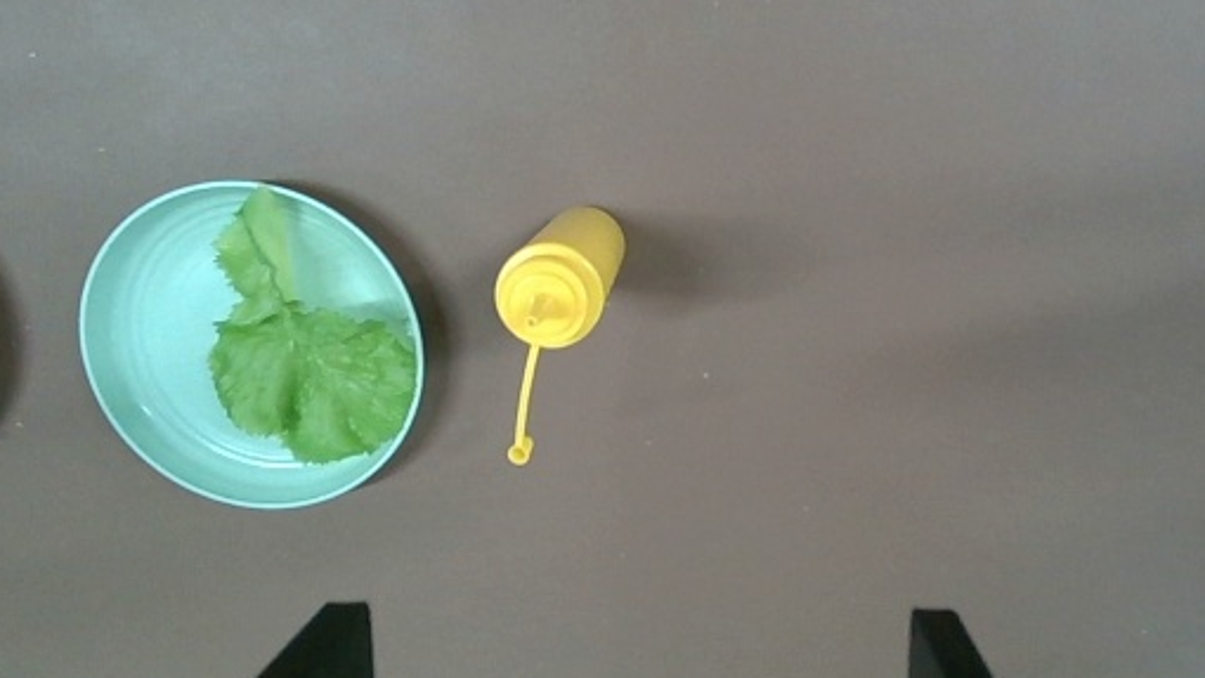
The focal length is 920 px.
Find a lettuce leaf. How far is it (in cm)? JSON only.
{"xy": [313, 376], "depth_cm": 54.2}
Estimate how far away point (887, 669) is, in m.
0.607
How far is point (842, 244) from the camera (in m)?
0.538
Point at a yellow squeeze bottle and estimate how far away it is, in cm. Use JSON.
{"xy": [554, 282], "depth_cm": 39.3}
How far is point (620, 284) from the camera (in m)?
0.545
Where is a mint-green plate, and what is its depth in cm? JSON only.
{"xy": [154, 298], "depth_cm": 54.1}
